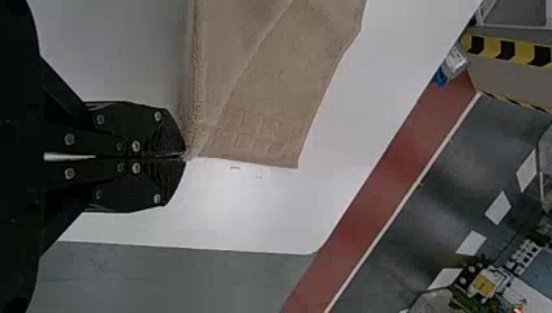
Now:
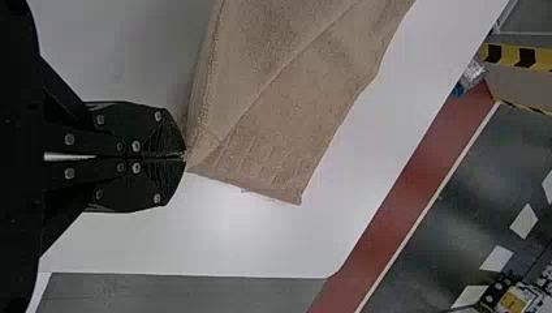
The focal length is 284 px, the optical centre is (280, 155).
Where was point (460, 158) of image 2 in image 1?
[441, 146]
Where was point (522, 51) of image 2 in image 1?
[503, 44]
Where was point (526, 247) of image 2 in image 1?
[499, 232]
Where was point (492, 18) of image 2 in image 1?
[471, 7]
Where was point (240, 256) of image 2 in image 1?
[232, 228]
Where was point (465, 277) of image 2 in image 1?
[441, 260]
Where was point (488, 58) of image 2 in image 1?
[471, 49]
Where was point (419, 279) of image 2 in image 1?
[399, 262]
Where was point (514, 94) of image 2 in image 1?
[495, 86]
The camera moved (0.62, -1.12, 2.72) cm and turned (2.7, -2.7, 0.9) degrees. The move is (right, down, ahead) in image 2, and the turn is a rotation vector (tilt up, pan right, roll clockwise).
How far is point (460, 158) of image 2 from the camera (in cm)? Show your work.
Match in image 1: (441, 146)
Lens distortion: small
With the camera's turn undone = (441, 146) rotated by (-2.7, 2.7, -0.9) degrees = (459, 157)
Shift in x = 459 − 460 = -1 px, too small to triangulate
Depth by eye ≈ 267.7 cm
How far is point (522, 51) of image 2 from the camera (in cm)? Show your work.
Match in image 1: (503, 44)
Lens distortion: small
With the camera's turn undone = (503, 44) rotated by (-2.7, 2.7, -0.9) degrees = (519, 52)
Shift in x = 519 − 522 = -3 px, too small to triangulate
Depth by eye ≈ 180.0 cm
